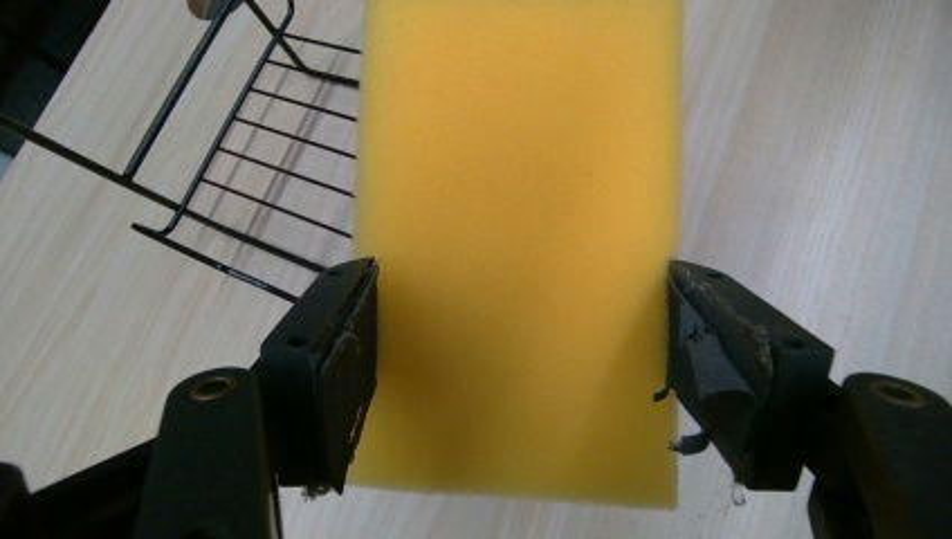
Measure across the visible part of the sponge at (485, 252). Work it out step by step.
Actual span ≈ 6.2 cm
Edges: (360, 252), (672, 254)
Span in pixels = √((672 − 360)² + (254 − 252)²) = 312 px
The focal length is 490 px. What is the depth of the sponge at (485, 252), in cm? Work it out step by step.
Depth = focal length × actual span / span in pixels = 490 × 6.2 / 312 = 9.7 cm
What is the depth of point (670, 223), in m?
0.10
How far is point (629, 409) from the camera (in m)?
0.09
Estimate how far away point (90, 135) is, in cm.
31.4
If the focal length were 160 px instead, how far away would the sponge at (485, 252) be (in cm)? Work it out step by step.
Depth = focal length × actual span / span in pixels = 160 × 6.2 / 312 = 3.2 cm
